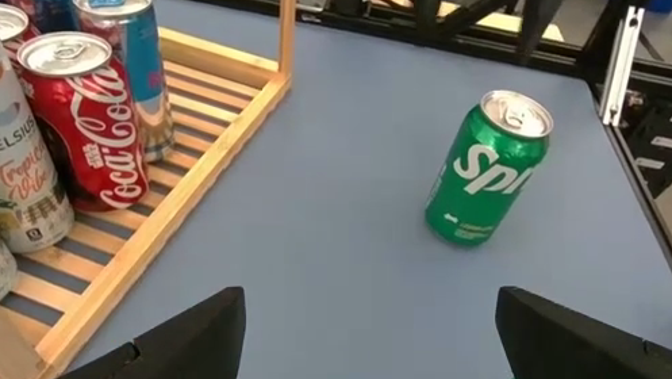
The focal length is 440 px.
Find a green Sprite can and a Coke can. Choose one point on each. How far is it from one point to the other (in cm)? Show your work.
Green Sprite can: pixel (499, 146), depth ≈ 31.1 cm
Coke can: pixel (76, 84), depth ≈ 27.2 cm
Offset across the image ≈ 28.2 cm
Depth offset = 31.1 - 27.2 = 3.9 cm
Straight-line distance = sqrt(offset across the image^2 + depth offset^2) = sqrt(28.2^2 + 3.9^2) = 28.5 cm
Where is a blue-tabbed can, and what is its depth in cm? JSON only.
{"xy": [115, 11], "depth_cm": 30.3}
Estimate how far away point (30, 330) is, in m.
0.27
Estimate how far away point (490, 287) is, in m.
0.37
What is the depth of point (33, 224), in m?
0.30
